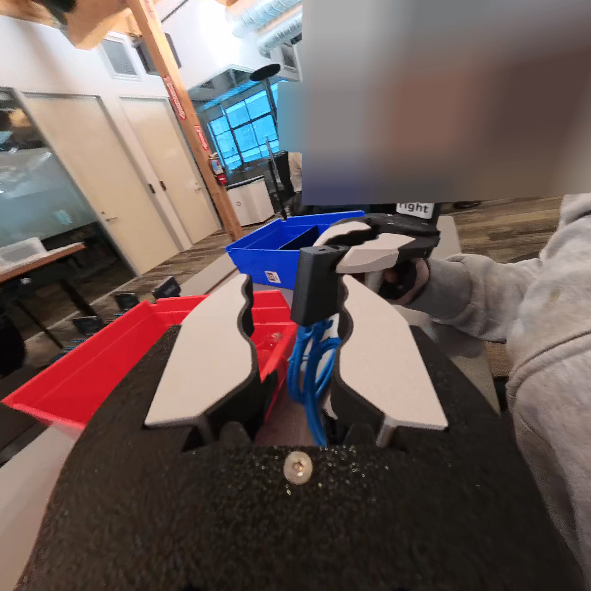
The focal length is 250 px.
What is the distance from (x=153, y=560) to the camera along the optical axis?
0.039 metres

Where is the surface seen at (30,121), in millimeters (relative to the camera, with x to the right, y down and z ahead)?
(-3102, -2036, 2900)

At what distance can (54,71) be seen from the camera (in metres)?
3.057

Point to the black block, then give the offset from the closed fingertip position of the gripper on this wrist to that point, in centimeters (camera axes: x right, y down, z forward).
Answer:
[316, 284], offset (1.5, 0.2, 3.6)

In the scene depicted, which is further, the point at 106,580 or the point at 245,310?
the point at 245,310

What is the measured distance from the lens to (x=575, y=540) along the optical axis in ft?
0.490

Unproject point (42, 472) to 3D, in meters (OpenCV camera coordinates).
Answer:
(-0.321, 0.224, 0.314)

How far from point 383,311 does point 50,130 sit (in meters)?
4.718

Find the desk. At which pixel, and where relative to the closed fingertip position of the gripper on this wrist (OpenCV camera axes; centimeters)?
(207, 278), offset (-27.4, -4.4, 63.1)

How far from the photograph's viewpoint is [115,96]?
3.656 meters

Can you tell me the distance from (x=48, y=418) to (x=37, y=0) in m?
5.138

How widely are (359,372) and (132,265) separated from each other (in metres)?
4.495

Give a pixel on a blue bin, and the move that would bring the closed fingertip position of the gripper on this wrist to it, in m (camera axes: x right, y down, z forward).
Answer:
(268, 252), offset (-0.056, -0.078, 0.363)

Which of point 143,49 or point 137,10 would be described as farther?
point 143,49

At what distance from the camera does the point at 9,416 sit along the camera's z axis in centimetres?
42.3

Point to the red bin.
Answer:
[95,361]

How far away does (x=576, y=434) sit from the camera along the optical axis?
125 millimetres

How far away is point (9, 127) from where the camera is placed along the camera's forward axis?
2.773m

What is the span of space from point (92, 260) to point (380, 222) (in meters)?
4.380

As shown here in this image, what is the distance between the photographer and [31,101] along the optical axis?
9.560 ft

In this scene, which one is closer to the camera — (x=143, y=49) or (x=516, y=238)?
(x=516, y=238)
